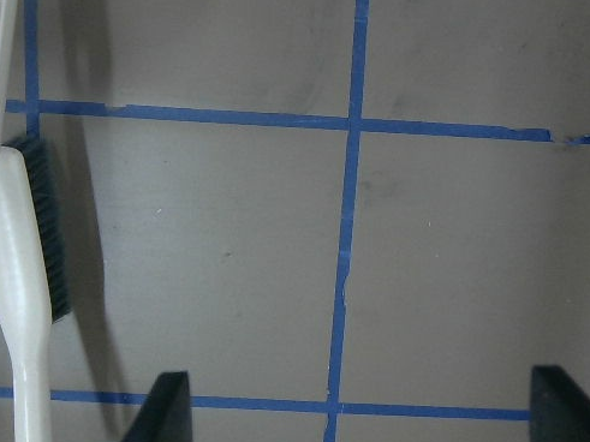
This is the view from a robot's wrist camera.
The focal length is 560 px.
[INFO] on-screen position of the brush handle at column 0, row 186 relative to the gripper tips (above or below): Above
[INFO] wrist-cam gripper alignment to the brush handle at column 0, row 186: Left: 23 centimeters and up: 3 centimeters
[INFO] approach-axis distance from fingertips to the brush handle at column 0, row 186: 22 centimeters
